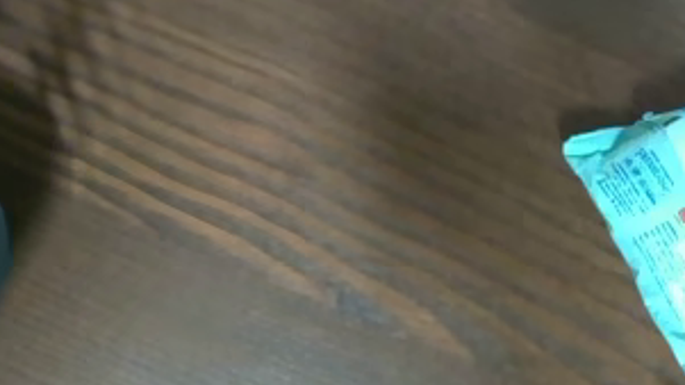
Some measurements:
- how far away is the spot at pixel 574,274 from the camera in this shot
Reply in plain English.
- Close to 29.0 cm.
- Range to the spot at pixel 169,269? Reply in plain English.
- About 30.0 cm.
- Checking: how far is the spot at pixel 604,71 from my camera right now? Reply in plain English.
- Roughly 30.7 cm.
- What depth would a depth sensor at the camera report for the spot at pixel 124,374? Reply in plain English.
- Its depth is about 29.3 cm.
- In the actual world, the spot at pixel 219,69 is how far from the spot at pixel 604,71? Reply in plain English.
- Around 16.1 cm, point to point.
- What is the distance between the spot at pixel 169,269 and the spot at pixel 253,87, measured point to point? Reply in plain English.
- Roughly 8.0 cm in a straight line.
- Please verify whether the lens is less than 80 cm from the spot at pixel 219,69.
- Yes.
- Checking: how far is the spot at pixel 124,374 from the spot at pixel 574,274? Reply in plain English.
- Just about 18.0 cm.
